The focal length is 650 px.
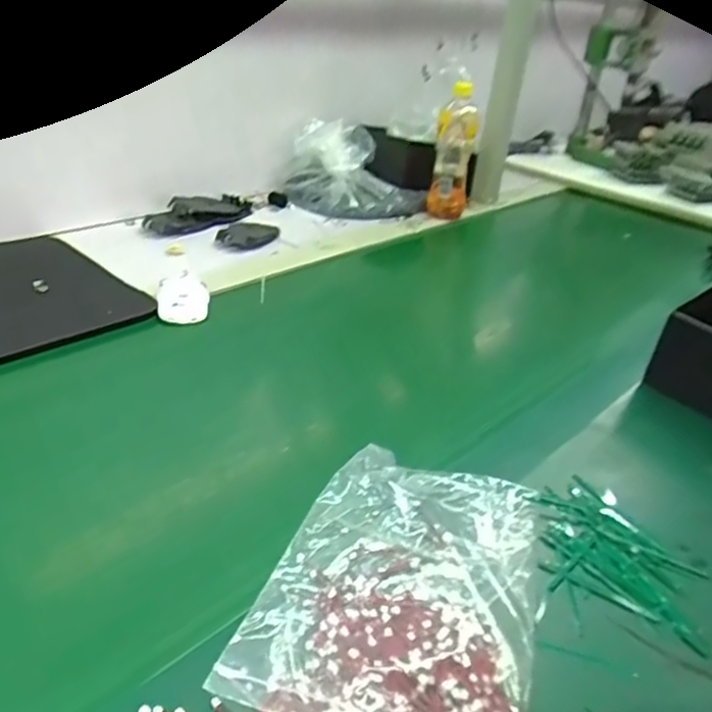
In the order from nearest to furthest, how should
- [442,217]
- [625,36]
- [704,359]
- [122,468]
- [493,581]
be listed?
1. [493,581]
2. [122,468]
3. [704,359]
4. [442,217]
5. [625,36]

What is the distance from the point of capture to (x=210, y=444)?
68.7 cm

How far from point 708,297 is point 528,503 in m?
0.478

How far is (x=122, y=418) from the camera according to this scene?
67.8cm

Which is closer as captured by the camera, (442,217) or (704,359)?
(704,359)

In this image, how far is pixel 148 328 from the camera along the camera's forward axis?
72.1cm

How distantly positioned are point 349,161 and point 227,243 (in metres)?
0.318

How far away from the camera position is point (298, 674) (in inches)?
14.49

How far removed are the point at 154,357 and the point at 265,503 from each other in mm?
200

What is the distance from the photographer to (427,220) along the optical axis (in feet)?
3.667

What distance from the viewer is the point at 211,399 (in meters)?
0.695

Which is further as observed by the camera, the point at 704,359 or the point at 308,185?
the point at 308,185

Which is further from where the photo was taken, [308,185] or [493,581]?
[308,185]

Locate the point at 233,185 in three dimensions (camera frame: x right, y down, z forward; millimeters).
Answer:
(-209, -291, 1099)

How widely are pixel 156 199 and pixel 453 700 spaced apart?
0.856 meters

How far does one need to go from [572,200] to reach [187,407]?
1169mm

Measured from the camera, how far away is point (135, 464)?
675 mm

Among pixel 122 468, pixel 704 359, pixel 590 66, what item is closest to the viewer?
pixel 122 468

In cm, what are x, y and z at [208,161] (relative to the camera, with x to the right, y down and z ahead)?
(-24.0, -31.6, 105.2)

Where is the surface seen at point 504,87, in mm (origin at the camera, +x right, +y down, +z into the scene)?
(253, -458, 1102)

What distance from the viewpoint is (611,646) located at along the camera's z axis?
41.5 centimetres

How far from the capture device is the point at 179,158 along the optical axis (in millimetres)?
1010

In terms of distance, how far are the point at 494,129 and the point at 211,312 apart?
2.183 ft
